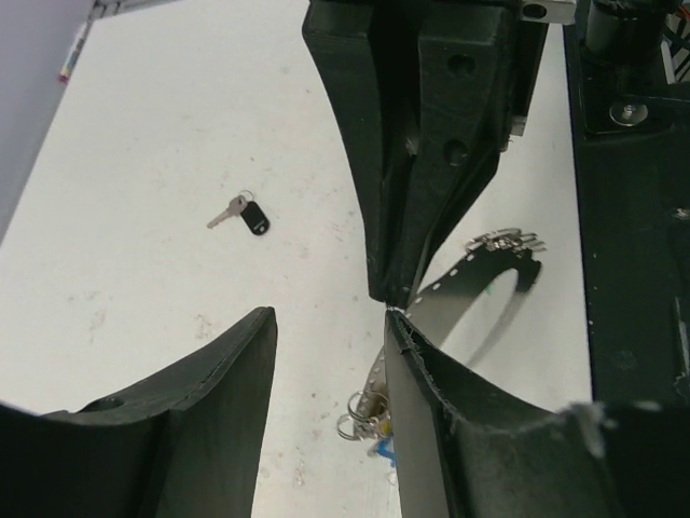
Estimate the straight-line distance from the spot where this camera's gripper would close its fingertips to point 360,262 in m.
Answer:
0.30

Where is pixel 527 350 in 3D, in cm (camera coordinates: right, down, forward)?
(14.7, 7.3, 37.3)

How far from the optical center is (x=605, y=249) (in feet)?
1.26

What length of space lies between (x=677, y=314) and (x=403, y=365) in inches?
13.61

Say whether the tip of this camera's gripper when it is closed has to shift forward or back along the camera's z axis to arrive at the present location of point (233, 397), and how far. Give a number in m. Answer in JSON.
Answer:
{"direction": "back", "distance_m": 0.055}

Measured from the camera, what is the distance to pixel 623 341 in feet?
1.16

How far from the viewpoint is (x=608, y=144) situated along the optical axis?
1.375ft

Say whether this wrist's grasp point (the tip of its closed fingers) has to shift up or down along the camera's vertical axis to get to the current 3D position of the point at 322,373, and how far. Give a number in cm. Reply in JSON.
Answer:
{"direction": "down", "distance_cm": 8.4}

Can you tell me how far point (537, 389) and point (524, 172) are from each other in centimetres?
19.7

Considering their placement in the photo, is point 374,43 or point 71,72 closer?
point 374,43

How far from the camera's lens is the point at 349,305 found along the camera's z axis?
0.43 m

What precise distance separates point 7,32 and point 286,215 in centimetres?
55.7

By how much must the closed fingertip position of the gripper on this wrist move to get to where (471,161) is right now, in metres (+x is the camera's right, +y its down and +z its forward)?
(0.050, -0.053, 0.016)

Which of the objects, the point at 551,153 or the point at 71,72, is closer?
the point at 551,153

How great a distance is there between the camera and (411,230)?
17.8cm

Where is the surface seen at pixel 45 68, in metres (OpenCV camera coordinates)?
(-0.481, -0.306, 0.745)

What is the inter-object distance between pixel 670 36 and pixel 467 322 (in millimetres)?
336

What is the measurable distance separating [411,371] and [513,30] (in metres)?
0.10

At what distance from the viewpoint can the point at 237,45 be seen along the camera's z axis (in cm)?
63.6

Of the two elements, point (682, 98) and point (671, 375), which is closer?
point (671, 375)

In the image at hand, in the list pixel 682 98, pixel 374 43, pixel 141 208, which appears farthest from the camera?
pixel 141 208

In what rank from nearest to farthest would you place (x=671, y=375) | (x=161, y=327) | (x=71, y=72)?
(x=671, y=375) → (x=161, y=327) → (x=71, y=72)

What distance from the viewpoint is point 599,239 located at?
389mm

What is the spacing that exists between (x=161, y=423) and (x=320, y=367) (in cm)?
36.7

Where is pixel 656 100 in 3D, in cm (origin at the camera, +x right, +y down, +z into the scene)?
(27.8, -14.1, 41.4)

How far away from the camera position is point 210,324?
0.47 m

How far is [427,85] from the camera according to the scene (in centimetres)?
13.6
